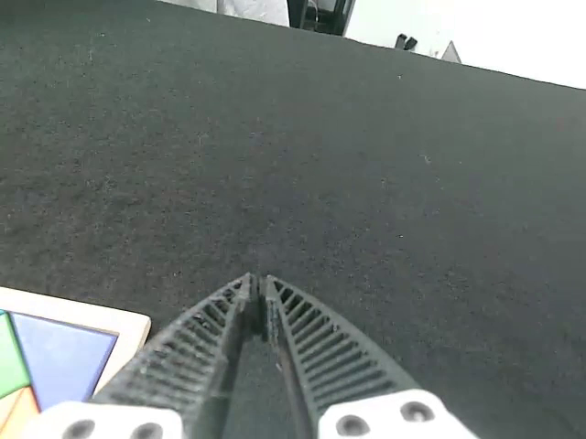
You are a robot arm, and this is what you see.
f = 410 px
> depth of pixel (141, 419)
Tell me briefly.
The camera is 7.1 centimeters from pixel (141, 419).
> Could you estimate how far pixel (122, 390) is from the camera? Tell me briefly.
I'd estimate 7.9 centimeters.
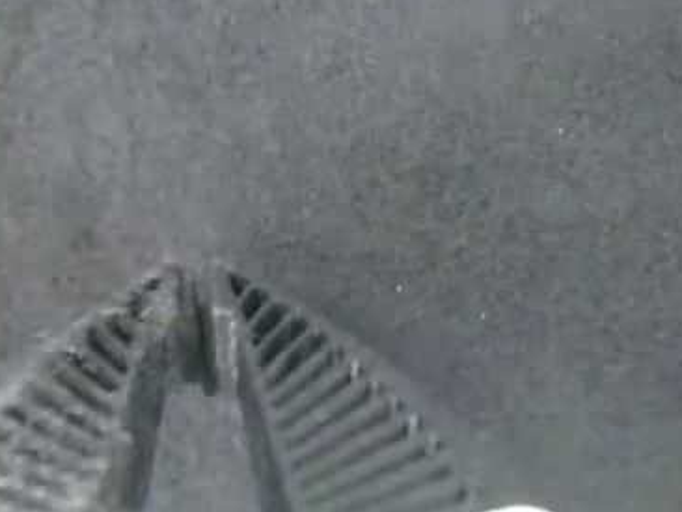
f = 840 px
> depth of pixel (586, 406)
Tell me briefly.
The camera is 14.5 centimeters from pixel (586, 406).
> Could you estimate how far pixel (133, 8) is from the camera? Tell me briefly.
I'd estimate 13.1 centimeters.
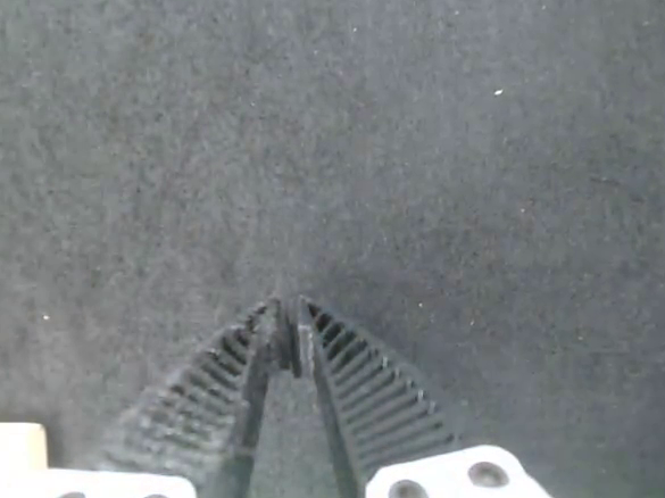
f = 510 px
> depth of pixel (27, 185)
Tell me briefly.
The camera is 13.6 centimeters from pixel (27, 185).
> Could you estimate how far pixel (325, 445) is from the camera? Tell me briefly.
I'd estimate 13.8 centimeters.
